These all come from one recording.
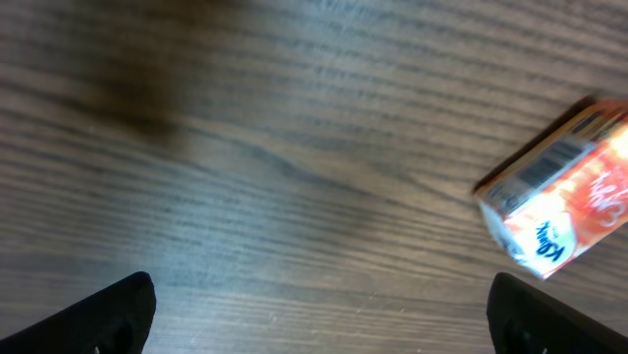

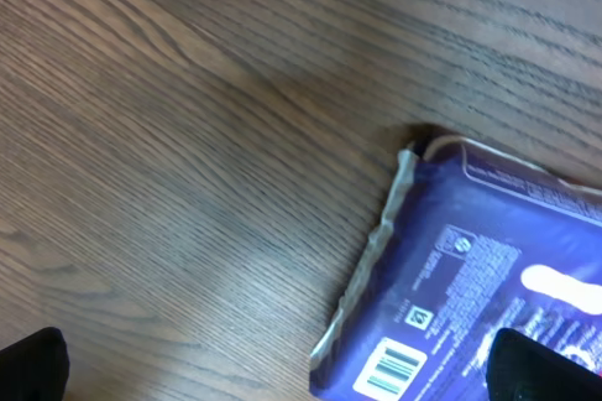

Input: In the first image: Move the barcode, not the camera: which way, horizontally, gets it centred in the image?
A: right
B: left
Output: B
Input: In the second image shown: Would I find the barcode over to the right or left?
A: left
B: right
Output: B
